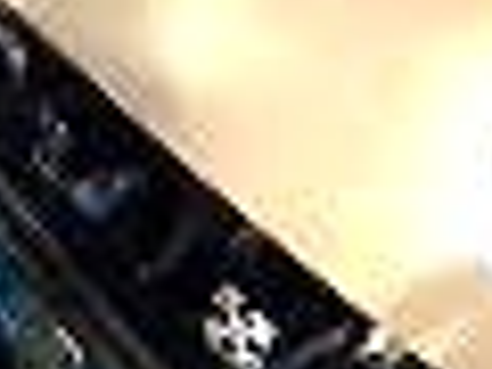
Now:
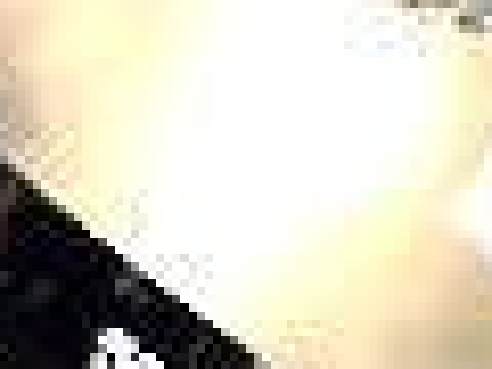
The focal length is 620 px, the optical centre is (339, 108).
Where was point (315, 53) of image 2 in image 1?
out of view
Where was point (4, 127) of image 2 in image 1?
[150, 100]
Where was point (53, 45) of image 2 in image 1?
[191, 20]
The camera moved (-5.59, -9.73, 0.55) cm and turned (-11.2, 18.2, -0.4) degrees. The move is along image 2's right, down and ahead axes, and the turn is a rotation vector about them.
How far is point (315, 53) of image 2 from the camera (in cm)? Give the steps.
In image 1: out of view, so can't triangulate
Depth ≈ 28.5 cm
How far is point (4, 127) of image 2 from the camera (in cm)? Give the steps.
In image 1: (150, 100)
Lens distortion: too large to triangulate
Depth ≈ 35.5 cm
